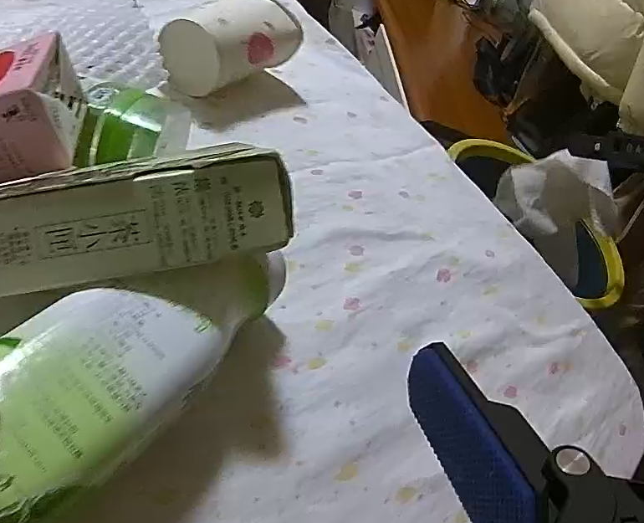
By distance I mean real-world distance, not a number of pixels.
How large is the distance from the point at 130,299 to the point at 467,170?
47.5 cm

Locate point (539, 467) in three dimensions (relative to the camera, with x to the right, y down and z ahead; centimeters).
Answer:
(3.9, 3.5, 7.9)

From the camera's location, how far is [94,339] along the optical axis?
131 mm

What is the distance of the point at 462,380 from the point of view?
0.336ft

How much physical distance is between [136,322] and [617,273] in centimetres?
50.7

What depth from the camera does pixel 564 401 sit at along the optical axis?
0.265m

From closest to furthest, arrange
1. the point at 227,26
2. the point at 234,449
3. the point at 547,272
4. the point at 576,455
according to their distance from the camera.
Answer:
the point at 576,455
the point at 234,449
the point at 227,26
the point at 547,272

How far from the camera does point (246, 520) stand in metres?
0.167

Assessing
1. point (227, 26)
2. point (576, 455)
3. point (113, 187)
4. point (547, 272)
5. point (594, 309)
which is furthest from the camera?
point (594, 309)

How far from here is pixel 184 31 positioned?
0.285 metres

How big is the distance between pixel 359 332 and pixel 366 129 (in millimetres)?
183

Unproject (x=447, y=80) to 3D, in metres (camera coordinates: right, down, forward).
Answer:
(0.275, -0.363, 1.010)

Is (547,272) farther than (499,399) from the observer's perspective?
Yes

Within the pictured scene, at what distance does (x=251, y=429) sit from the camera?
7.51 inches

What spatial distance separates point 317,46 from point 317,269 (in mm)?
265

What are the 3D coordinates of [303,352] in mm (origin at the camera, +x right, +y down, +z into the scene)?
(-7, 40, 223)

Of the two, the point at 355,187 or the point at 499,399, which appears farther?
the point at 355,187

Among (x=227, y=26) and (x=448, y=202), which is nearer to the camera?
(x=227, y=26)

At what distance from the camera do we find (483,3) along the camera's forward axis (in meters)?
1.643

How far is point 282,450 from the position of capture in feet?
0.623

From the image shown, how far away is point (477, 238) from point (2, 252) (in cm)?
28.2

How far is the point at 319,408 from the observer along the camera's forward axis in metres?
0.208

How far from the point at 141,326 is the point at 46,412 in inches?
1.57
